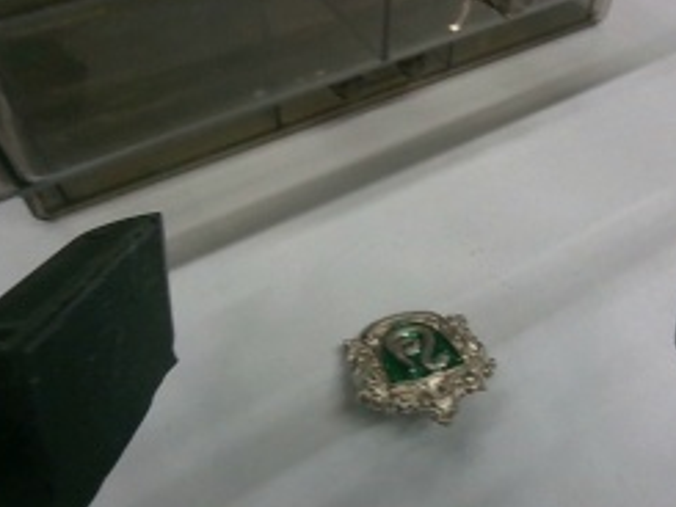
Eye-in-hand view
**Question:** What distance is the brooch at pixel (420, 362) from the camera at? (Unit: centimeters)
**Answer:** 15 centimeters

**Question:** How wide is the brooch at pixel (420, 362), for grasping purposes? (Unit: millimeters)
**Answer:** 36 millimeters

